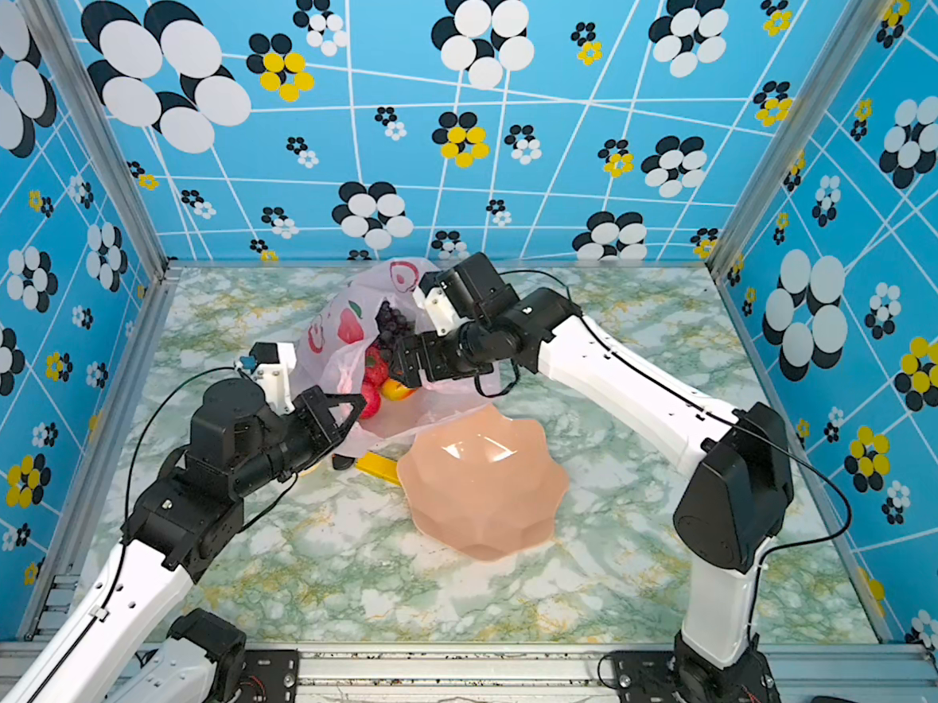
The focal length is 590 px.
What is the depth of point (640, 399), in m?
0.528
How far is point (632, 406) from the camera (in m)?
0.537
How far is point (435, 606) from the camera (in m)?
0.813
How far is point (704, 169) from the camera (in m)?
1.092
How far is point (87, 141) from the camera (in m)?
0.999
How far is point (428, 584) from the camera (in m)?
0.833
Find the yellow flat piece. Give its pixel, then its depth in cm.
(378, 466), 93.7 cm
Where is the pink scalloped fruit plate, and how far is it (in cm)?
(488, 483), 92.7 cm
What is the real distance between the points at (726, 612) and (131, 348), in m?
1.060
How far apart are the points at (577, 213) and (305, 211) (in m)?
0.548
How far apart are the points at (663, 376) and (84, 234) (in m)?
0.938
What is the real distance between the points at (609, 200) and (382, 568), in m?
0.793
